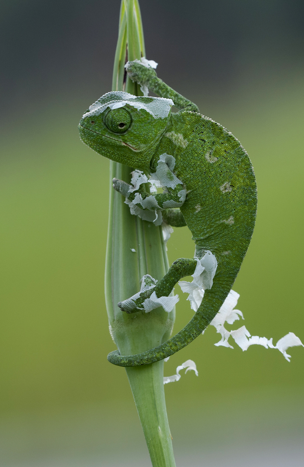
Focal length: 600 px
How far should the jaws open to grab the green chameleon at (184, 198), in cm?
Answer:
About 4.2 cm, judging by the image.
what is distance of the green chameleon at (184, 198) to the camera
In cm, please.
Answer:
I'd estimate 19.6 cm.
